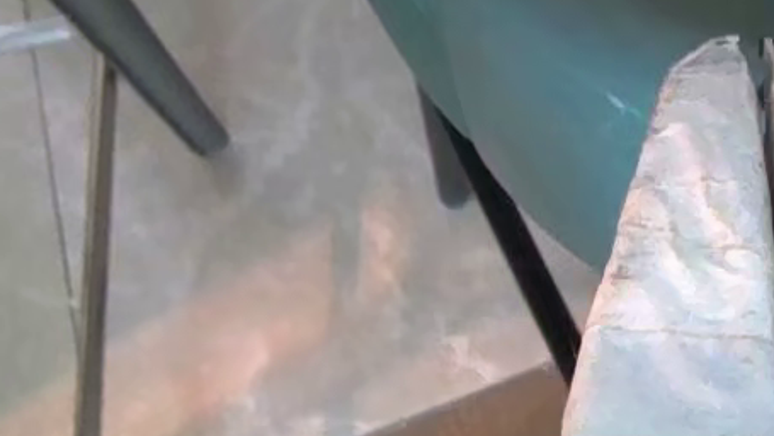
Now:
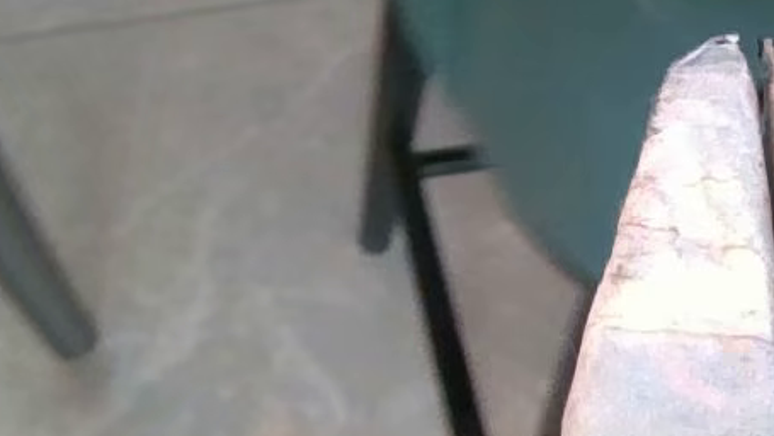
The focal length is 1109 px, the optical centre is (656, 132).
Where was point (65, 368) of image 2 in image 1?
[204, 163]
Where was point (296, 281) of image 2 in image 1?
[389, 72]
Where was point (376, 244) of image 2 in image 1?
hidden
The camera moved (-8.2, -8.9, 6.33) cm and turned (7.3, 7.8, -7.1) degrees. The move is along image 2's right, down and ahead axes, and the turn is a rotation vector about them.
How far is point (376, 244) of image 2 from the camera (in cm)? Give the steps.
Same point in image 1: hidden, so can't triangulate
Estimated depth ≈ 91.3 cm
